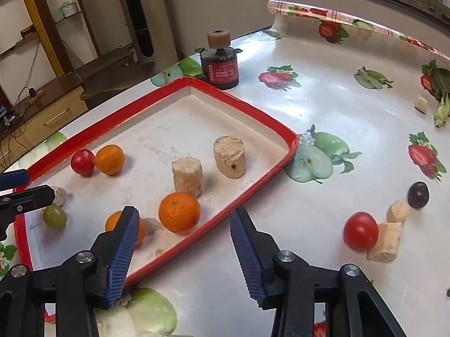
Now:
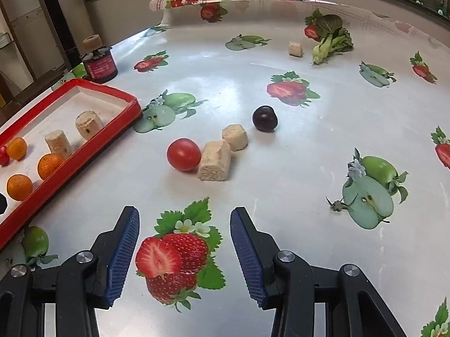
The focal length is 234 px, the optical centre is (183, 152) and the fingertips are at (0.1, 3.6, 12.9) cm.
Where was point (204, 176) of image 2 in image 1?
[374, 258]
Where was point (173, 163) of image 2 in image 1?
[348, 238]
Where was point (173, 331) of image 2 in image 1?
out of view
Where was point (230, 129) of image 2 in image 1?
[399, 206]
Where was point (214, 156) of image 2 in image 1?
[395, 243]
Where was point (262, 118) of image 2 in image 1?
[416, 196]
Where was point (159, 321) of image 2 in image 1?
out of view
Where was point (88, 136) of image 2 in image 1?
[233, 174]
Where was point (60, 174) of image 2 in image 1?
[205, 231]
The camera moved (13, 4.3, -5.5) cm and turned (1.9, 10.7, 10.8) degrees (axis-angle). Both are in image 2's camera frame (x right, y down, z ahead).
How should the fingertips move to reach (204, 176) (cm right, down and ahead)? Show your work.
Same point in image 1: (374, 258)
Lens distortion: too large to triangulate
Depth by eye: about 21.3 cm
Right of the camera = (x - centre x) * depth / focal length = (204 - 183) * 21.3 / 234 = 1.9 cm
Down from the camera = (y - centre y) * depth / focal length = (176 - 152) * 21.3 / 234 = 2.2 cm
Offset = (right, down, depth) - fingertips = (1.9, 2.2, 21.3) - (0.1, 3.6, 12.9) = (1.8, -1.4, 8.4) cm
Would the fingertips close on that exact spot? no
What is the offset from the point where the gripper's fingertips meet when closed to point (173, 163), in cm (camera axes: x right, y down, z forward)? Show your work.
Same point in image 1: (348, 238)
Lens distortion: too large to triangulate
Depth by eye: about 22.1 cm
Right of the camera = (x - centre x) * depth / focal length = (173 - 183) * 22.1 / 234 = -0.9 cm
Down from the camera = (y - centre y) * depth / focal length = (163 - 152) * 22.1 / 234 = 1.0 cm
Offset = (right, down, depth) - fingertips = (-0.9, 1.0, 22.1) - (0.1, 3.6, 12.9) = (-1.0, -2.6, 9.2) cm
Would the fingertips close on that exact spot? no
